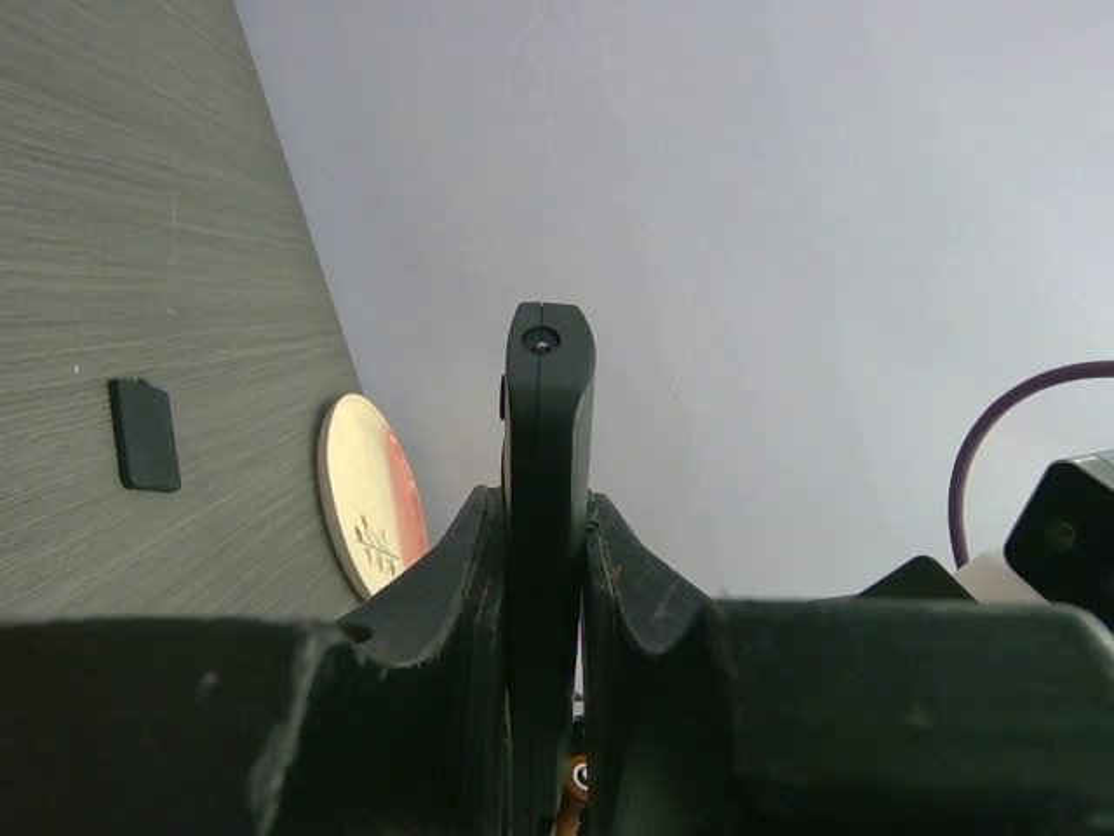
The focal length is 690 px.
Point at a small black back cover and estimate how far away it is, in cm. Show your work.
Location: (145, 448)
Opposite edges: (136, 380), (152, 490)
Size in pixels = √((152 - 136)² + (490 - 380)²) = 111 px
Real size ≈ 5.9 cm
Depth = focal length × real size / size in pixels = 690 × 5.9 / 111 = 36.7 cm
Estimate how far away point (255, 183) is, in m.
0.578
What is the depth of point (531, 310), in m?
0.110
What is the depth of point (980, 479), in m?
0.742
